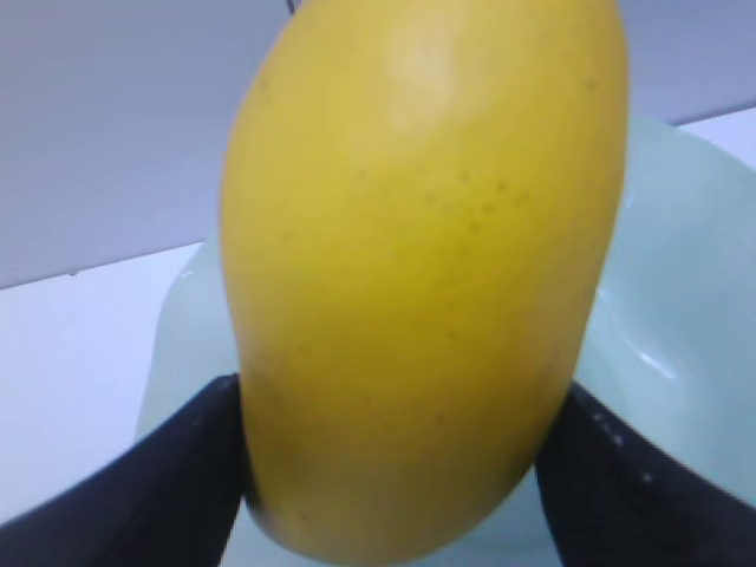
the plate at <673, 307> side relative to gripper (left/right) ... right
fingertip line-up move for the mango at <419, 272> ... right 0 centimetres, then up 5 centimetres
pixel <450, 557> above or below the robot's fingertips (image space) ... below
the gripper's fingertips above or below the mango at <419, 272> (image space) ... below
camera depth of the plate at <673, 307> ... 21 centimetres
